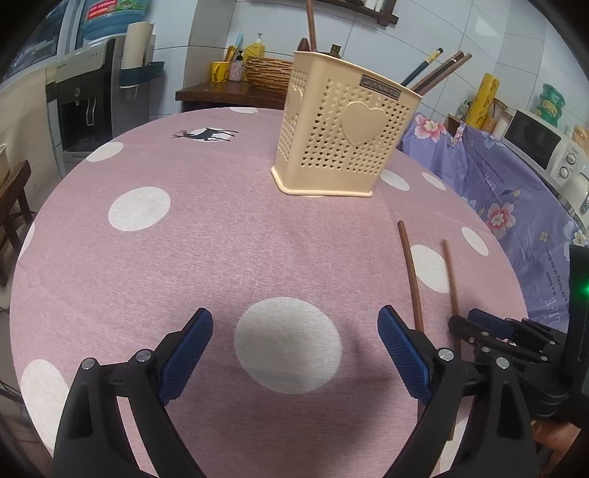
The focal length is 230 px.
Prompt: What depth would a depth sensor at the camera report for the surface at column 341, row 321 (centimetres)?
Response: 15.3 centimeters

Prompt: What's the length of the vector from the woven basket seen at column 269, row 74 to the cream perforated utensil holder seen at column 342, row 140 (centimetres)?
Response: 61.5 centimeters

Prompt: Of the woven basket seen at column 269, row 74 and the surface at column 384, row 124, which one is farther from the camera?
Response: the woven basket seen at column 269, row 74

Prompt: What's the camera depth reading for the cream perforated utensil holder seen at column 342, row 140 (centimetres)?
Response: 21.0 centimeters

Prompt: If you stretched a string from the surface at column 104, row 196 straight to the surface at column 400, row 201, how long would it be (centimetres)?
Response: 38.7 centimeters

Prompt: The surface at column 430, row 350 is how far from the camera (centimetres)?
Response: 7.1 centimeters

